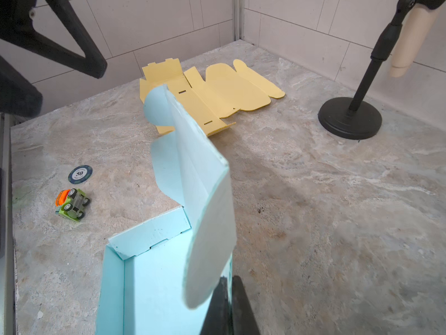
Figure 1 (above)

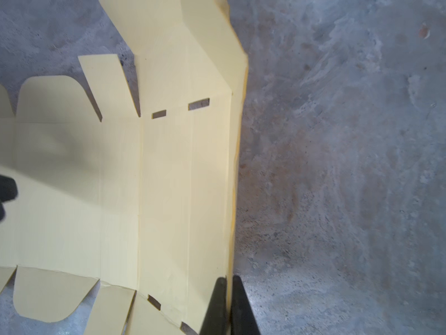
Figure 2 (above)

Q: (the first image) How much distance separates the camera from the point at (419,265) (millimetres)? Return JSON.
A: {"value_mm": 225}
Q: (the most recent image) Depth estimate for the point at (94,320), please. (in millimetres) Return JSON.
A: {"value_mm": 156}
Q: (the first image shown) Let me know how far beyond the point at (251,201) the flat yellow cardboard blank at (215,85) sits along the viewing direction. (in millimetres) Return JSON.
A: {"value_mm": 208}
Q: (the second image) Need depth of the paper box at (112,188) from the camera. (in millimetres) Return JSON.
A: {"value_mm": 170}
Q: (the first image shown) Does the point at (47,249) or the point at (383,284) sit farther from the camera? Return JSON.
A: {"value": "point at (47,249)"}
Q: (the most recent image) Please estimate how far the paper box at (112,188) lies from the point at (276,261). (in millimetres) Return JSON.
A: {"value_mm": 156}
